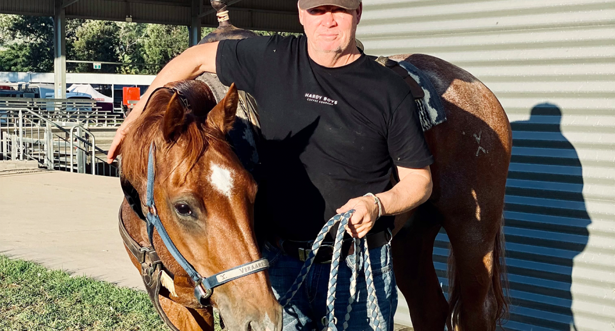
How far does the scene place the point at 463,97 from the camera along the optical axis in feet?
11.0

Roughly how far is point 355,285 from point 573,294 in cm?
219

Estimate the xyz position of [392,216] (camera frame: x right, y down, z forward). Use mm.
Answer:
(355, 212, 2623)

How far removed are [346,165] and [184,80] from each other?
77 cm

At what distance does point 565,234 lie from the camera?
12.9 ft

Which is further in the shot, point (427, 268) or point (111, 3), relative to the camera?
point (111, 3)

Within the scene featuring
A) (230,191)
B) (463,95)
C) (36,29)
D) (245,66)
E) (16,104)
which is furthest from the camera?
(36,29)

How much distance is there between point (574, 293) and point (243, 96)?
2.59 meters

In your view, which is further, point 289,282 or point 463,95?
point 463,95

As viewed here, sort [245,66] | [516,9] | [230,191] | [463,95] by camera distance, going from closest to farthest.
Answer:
1. [230,191]
2. [245,66]
3. [463,95]
4. [516,9]

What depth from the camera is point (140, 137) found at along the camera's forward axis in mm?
2143

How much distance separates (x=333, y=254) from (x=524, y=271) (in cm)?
234

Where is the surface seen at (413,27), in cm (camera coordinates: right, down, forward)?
(75, -98, 444)

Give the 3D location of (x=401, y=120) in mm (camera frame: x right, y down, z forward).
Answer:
(350, -166, 2318)

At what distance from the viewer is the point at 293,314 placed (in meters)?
2.54

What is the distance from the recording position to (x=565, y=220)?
3.93 m

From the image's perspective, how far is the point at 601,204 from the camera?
12.4 ft

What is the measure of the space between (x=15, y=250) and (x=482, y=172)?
16.5 ft

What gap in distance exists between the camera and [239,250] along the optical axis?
196 cm

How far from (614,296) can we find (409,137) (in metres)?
2.25

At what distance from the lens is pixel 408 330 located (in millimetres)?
4461

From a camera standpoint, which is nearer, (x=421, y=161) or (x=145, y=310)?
(x=421, y=161)

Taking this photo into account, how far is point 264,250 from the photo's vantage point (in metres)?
2.61
